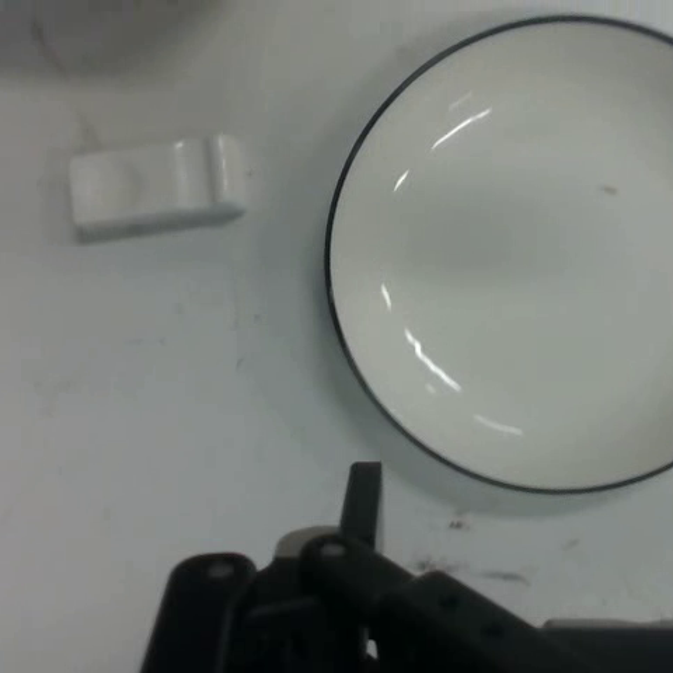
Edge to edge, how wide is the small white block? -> Roughly 0.035 m.
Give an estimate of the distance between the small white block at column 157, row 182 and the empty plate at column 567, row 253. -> Best guess: 0.173 m.
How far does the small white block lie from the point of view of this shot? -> Looks like 0.358 m.
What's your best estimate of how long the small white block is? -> close to 0.074 m
